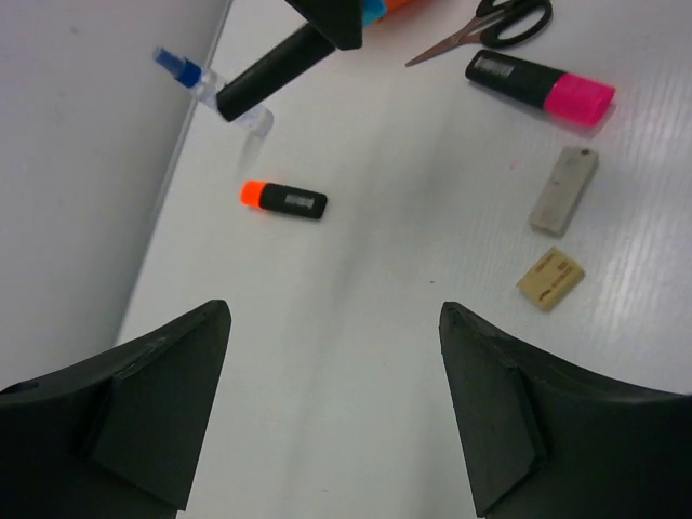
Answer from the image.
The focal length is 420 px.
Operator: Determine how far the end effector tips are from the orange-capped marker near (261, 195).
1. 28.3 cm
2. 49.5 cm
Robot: 1
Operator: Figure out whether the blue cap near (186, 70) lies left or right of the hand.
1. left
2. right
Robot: 1
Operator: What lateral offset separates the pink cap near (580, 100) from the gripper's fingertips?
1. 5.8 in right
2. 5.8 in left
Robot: 1
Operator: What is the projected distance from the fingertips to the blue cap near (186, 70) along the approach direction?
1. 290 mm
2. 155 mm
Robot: 1
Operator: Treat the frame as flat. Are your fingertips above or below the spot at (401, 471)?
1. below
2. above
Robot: 2
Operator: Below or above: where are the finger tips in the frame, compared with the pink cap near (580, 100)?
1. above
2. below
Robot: 2
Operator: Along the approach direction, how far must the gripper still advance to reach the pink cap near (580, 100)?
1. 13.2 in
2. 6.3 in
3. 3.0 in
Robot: 2
